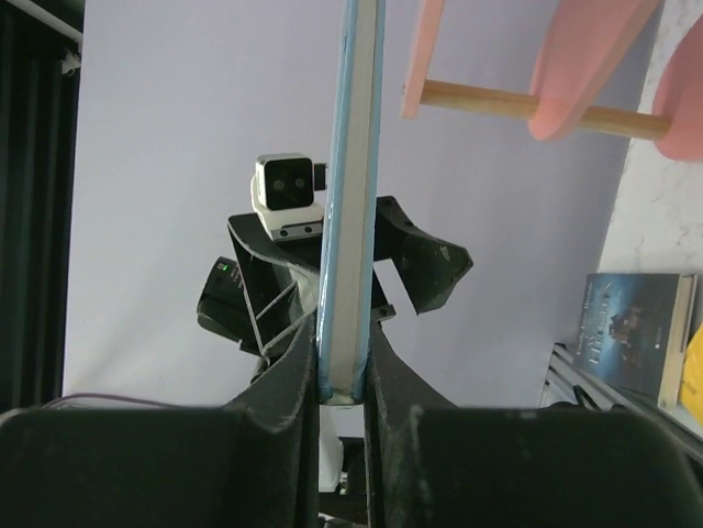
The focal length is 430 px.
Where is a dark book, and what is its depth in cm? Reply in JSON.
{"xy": [635, 316], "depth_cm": 53.4}
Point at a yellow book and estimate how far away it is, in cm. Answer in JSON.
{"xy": [692, 385], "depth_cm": 44.7}
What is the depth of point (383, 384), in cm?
8.9
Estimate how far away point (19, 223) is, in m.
2.093
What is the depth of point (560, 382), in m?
0.743
